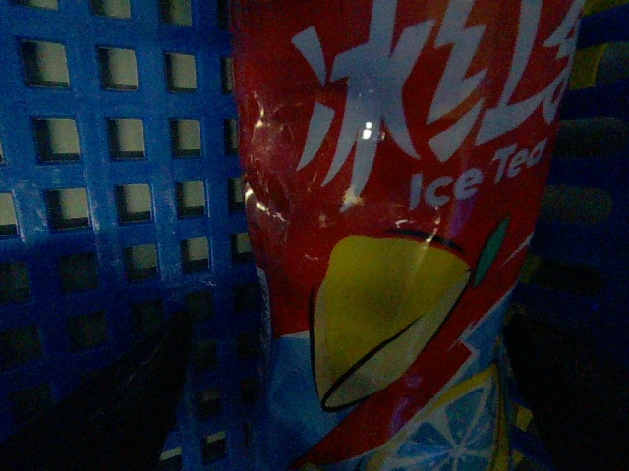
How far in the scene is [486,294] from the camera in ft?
0.217

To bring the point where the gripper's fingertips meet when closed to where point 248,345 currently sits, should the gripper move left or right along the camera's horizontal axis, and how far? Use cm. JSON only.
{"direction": "left", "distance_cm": 2.7}

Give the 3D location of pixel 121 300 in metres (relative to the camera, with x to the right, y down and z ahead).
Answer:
(-0.047, 0.015, 0.095)

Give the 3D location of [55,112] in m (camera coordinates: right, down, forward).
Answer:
(-0.054, -0.027, 0.081)

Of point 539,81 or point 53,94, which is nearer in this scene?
point 539,81

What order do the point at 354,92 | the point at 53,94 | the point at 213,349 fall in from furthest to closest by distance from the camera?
the point at 213,349 > the point at 53,94 > the point at 354,92

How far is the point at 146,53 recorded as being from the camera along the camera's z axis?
0.283 feet

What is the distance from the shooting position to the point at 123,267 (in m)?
0.094

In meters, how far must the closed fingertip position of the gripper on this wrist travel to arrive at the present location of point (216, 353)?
0.038

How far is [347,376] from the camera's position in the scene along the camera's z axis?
6.9 centimetres

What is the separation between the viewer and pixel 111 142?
0.288 ft

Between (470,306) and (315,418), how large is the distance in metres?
0.035

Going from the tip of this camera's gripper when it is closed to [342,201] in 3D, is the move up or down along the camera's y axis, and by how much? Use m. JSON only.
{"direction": "up", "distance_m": 0.028}

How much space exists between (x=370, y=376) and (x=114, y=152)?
0.073 m

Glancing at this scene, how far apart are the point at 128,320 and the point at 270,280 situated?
0.147ft

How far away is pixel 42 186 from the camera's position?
0.270ft

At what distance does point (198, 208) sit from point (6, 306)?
0.152 feet

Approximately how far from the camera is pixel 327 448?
72mm

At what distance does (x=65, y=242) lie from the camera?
87 mm

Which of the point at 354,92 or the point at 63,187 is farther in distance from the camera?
the point at 63,187

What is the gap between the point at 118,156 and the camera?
89 mm

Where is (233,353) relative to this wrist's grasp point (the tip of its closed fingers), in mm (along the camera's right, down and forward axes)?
(-31, 10, 12)

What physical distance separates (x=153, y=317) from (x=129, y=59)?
2.42 inches

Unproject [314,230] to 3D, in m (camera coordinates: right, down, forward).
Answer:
(0.000, -0.002, 0.064)

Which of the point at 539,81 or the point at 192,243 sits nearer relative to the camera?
the point at 539,81

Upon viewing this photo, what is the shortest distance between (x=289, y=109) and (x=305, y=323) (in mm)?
37

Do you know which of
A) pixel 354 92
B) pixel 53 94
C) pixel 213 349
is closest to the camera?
pixel 354 92
